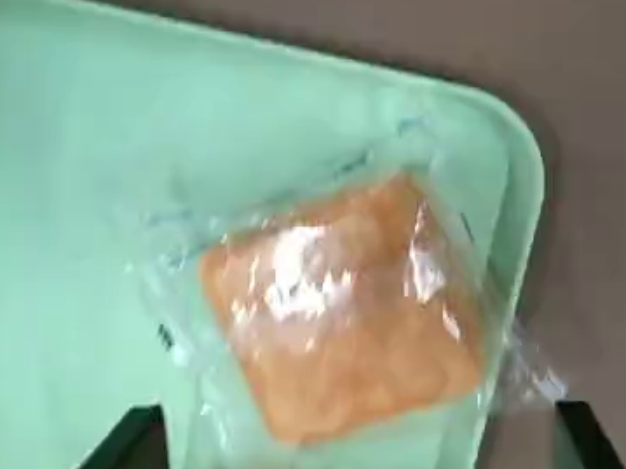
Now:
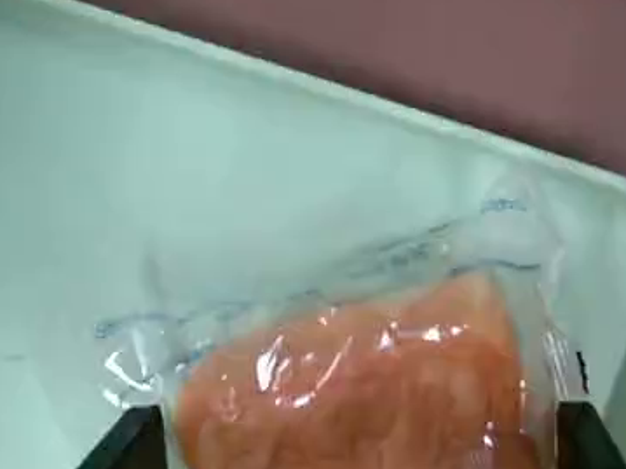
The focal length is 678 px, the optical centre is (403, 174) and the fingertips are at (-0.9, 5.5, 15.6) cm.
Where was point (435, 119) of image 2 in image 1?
[349, 61]
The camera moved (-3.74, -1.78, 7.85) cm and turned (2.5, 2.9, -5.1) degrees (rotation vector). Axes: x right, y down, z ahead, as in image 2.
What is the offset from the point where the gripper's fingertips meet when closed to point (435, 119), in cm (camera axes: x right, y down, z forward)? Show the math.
Same point in image 1: (349, 61)
Lens distortion: small
Without the rotation = (349, 61) rotated by (-2.5, -2.9, 5.1) degrees = (324, 85)
Parallax in x = 324 - 435 = -111 px
Pixels from centre = 324 - 403 = -79 px
Depth = (focal length × move right - pixels from centre × move ahead) / parallax = (678 × (-3.74) - (-79) × 7.85) / (-111) = (-2535.72 - (-620.15)) / (-111) = -1915.57 / (-111) = 17.3 cm
Right of the camera = (x - centre x) × depth / focal length = (435 - 403) × 17.3 / 678 = 0.8 cm
Down from the camera = (y - centre y) × depth / focal length = (119 - 174) × 17.3 / 678 = -1.4 cm
From the fingertips = (right, down, depth) - fingertips = (0.8, -1.4, 17.3) - (-0.9, 5.5, 15.6) = (1.7, -6.9, 1.7) cm
Would closing now pinch that exact spot? no
